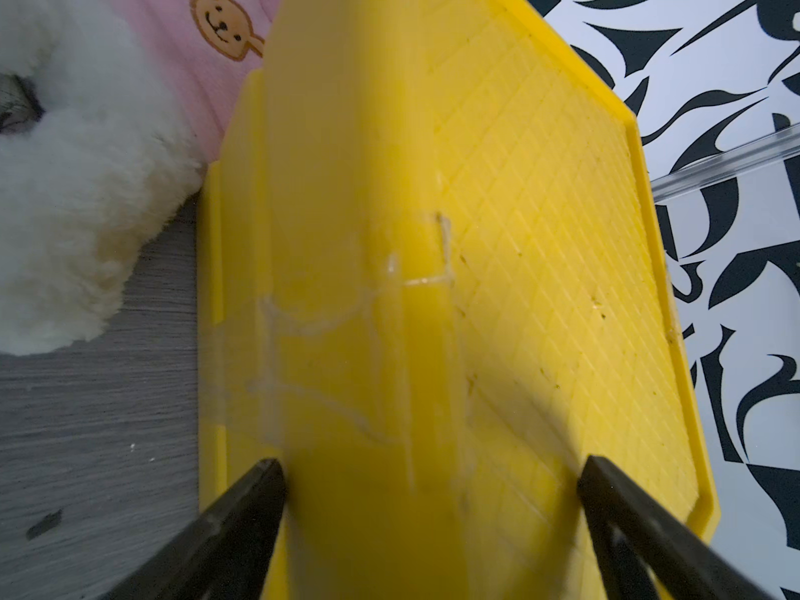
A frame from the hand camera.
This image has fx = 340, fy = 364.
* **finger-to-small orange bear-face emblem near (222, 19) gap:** 232 mm
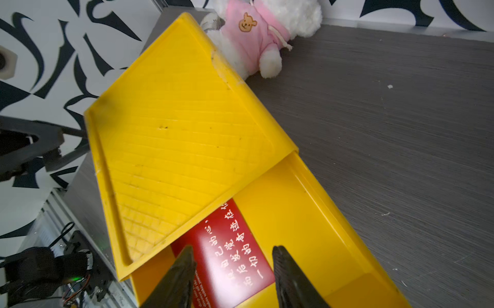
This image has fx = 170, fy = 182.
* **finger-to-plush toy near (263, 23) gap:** 383 mm
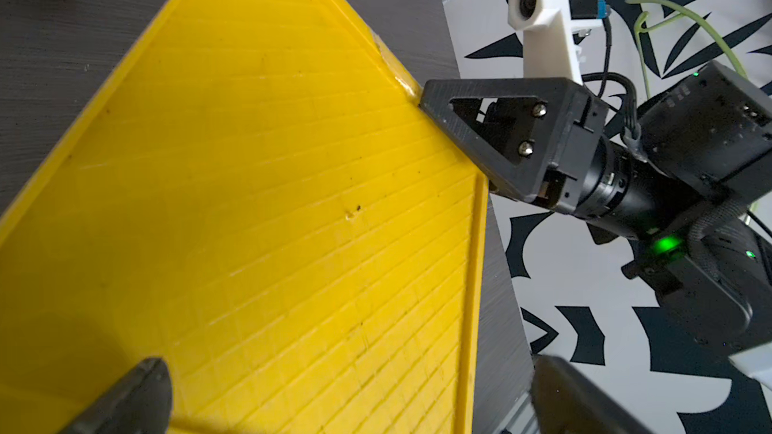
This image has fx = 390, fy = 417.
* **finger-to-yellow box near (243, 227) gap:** 65 mm
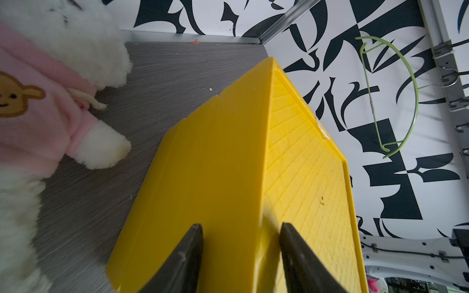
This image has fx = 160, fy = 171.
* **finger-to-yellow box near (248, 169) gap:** 35 mm
